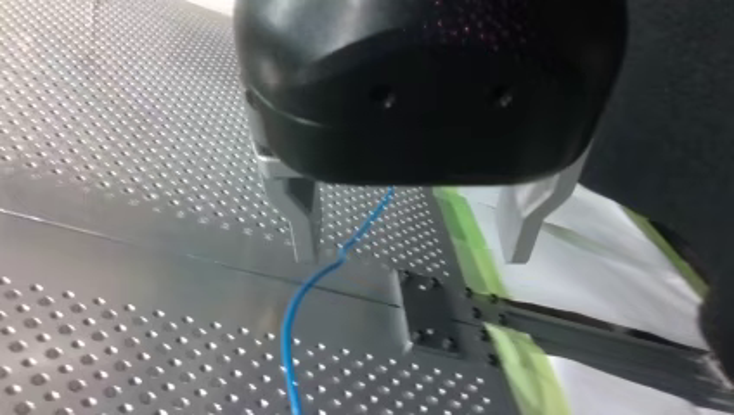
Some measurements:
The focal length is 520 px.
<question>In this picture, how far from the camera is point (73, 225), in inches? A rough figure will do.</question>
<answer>Its depth is about 16 inches.</answer>
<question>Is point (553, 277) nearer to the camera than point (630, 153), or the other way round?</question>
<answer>Point (553, 277) is nearer.</answer>
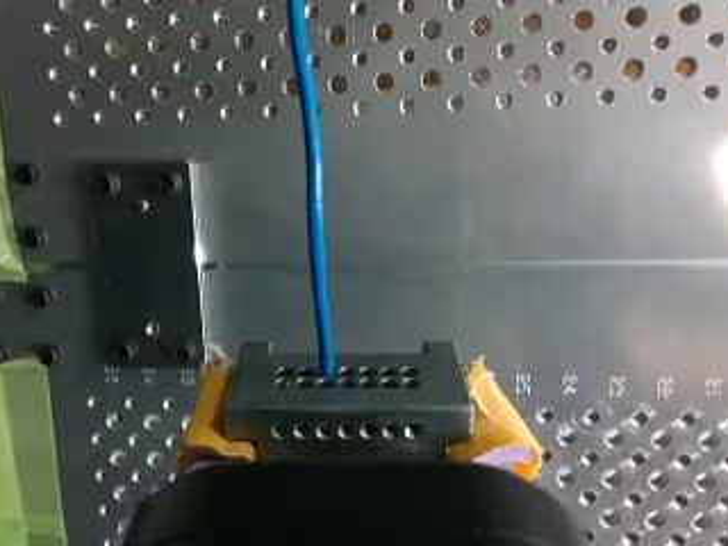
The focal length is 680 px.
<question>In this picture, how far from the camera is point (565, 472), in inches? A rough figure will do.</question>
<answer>Its depth is about 13 inches.</answer>
